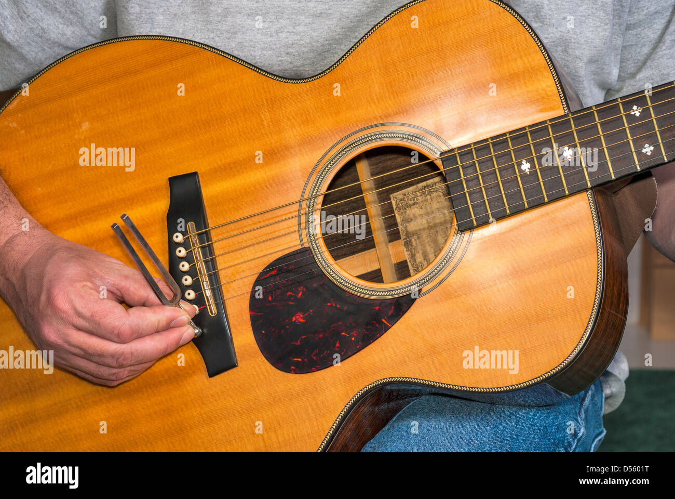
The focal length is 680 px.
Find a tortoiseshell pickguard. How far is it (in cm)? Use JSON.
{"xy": [314, 316], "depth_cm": 47.7}
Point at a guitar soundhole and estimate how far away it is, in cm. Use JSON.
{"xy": [386, 215], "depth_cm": 51.6}
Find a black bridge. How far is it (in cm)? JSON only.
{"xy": [207, 322], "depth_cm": 48.4}
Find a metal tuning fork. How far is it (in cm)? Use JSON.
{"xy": [157, 263], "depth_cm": 48.7}
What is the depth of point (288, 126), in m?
0.491
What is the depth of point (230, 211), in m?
0.493
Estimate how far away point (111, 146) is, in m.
0.509
